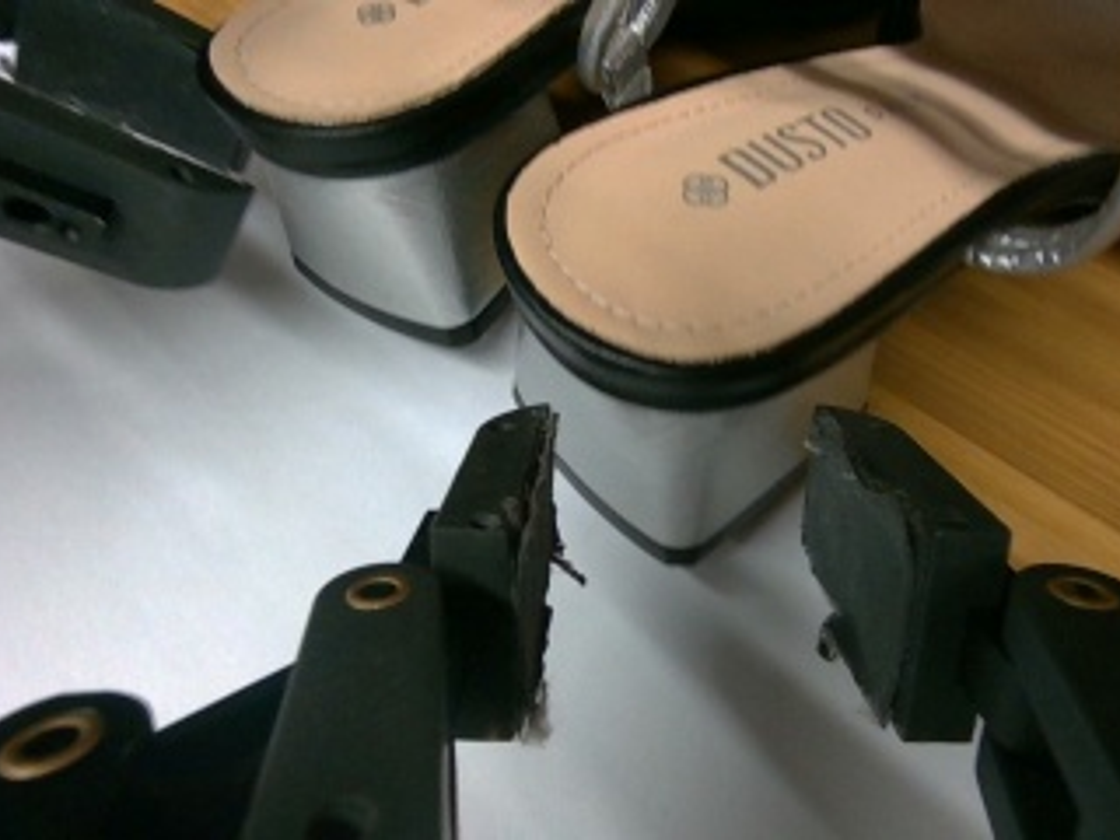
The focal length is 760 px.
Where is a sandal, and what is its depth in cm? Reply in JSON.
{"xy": [733, 225], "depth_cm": 10.5}
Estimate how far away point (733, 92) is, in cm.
12.3
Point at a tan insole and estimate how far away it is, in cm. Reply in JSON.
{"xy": [330, 61], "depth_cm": 12.7}
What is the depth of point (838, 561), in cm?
9.3
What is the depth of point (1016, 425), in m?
0.150
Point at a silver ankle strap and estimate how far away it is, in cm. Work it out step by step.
Position in the image: (603, 71)
Edges: (581, 37), (645, 55)
Span in pixels = sqrt((645 - 581)^2 + (55 - 37)^2) = 66 px
Physical span: about 1.2 cm
Depth = focal length * physical span / span in pixels = 760 * 1.2 / 66 = 13.8 cm
